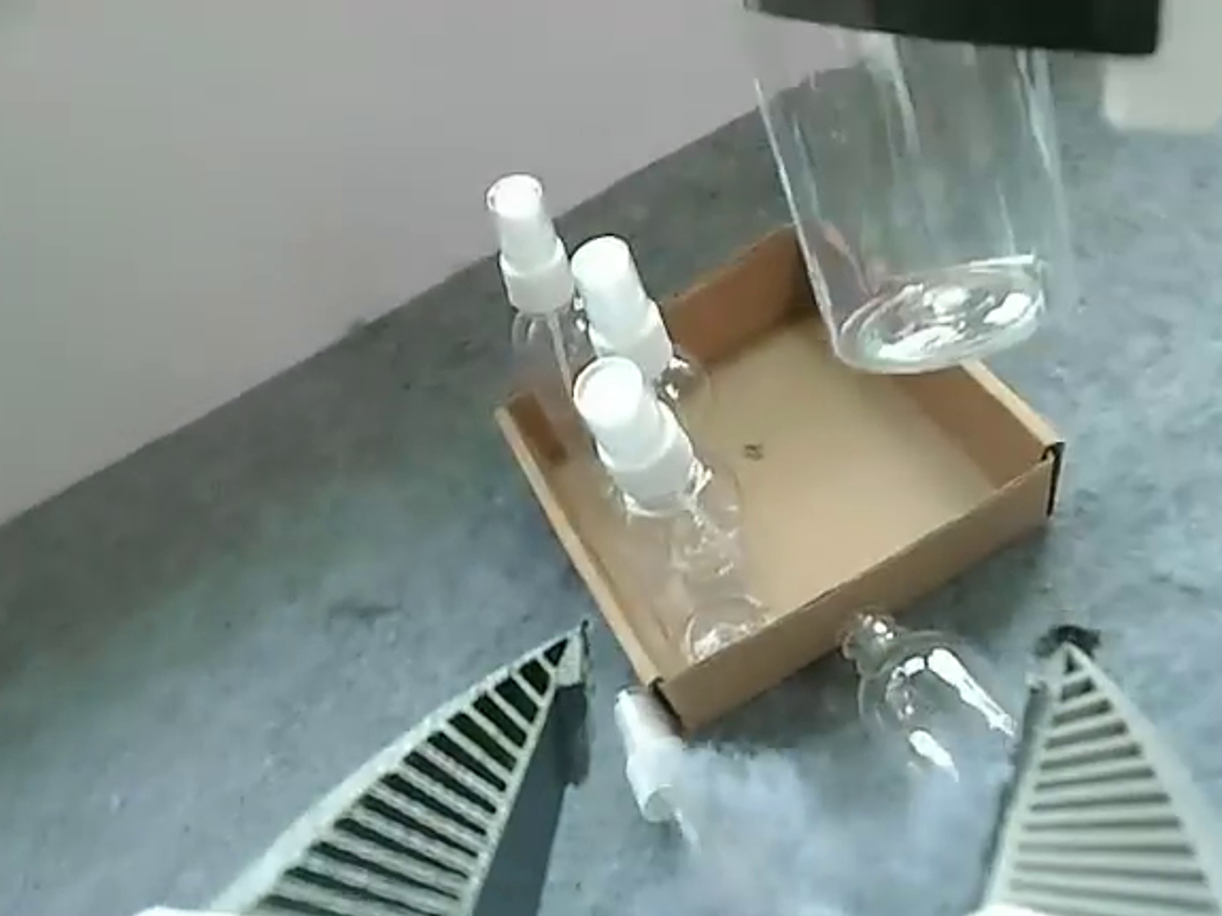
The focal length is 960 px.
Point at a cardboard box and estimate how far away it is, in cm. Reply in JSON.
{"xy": [880, 483], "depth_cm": 35.5}
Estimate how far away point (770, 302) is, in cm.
41.9
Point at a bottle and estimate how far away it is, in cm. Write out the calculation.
Location: (934, 700)
Edge pixels: (907, 761), (946, 635)
Apparent span = √((946 - 907)² + (761 - 635)²) = 132 px
True span ≈ 4.4 cm
Distance = focal length · true span / apparent span = 960 · 4.4 / 132 = 32.0 cm
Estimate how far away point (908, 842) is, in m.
0.29
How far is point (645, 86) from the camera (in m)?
0.51
